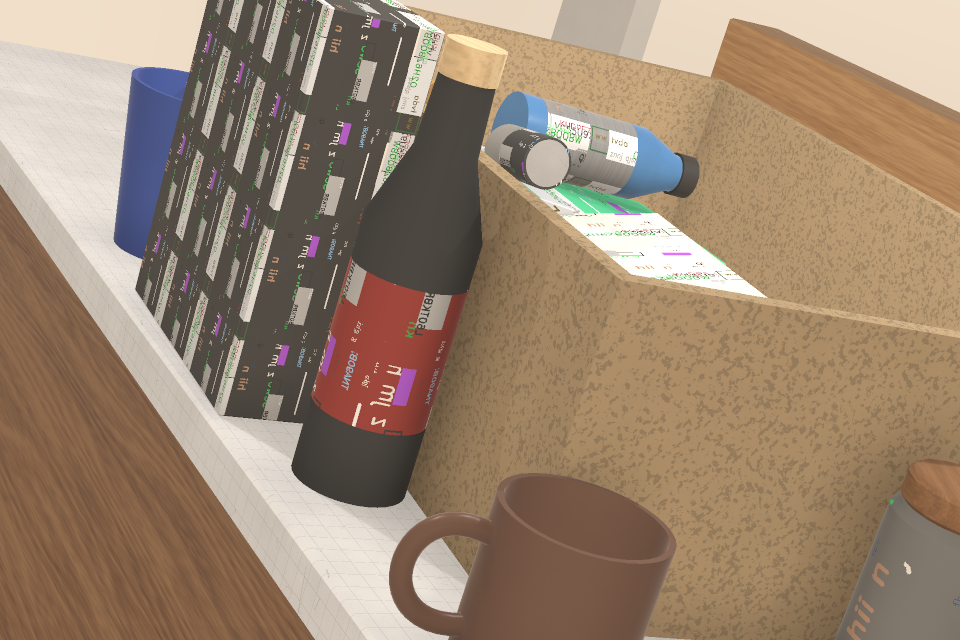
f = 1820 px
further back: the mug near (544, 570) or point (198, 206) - Point (198, 206).
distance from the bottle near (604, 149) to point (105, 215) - 338 millimetres.
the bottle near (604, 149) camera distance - 1224 millimetres.
